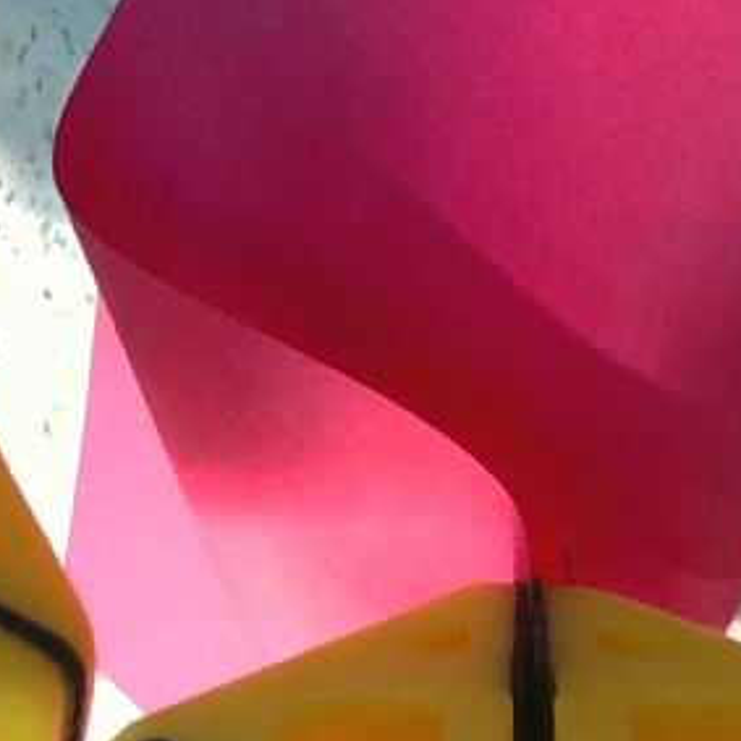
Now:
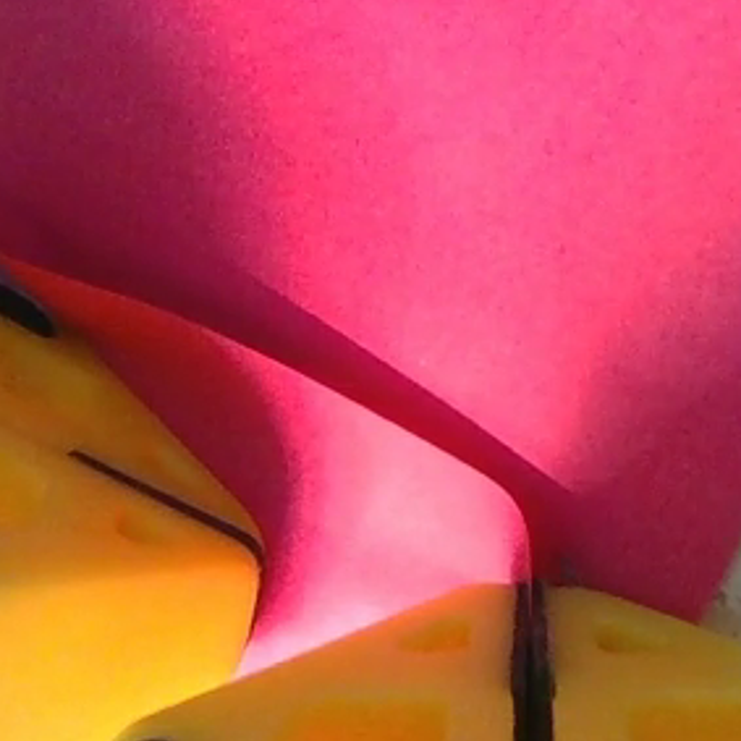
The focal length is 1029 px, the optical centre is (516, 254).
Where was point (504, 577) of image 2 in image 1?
moved
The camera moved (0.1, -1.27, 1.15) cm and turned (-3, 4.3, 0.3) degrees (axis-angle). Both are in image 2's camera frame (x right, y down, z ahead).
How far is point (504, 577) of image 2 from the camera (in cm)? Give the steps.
Same point in image 1: it moved, so can't triangulate
Depth ≈ 9.3 cm
